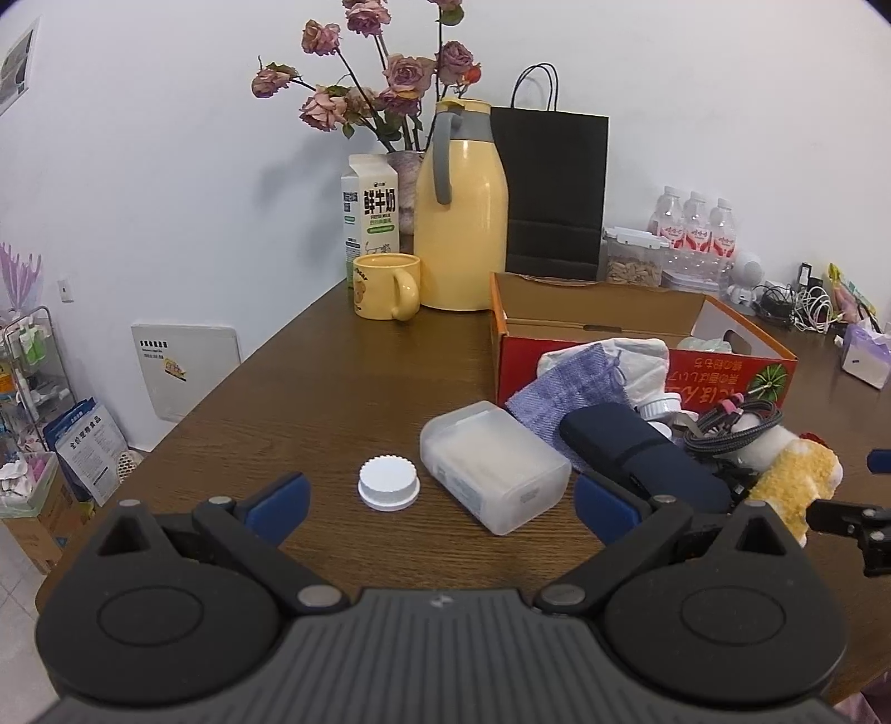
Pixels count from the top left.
After applying np.flipud to the image, which would appear lower, the yellow jug or the white ribbed cap located at (388,478)?
=> The yellow jug
If the two were slid sideways, each keeping its distance from the camera, until they overlapped in the picture, which of the yellow jug or the white ribbed cap located at (388,478) would be partly hidden?
=> The yellow jug
Would the lens need a longer focus distance for the yellow jug than for the white ribbed cap located at (388,478)?
=> Yes
If an opening were sized for the white ribbed cap located at (388,478) but the yellow jug needed to pass through, would it be too narrow or too wide?
=> Too narrow
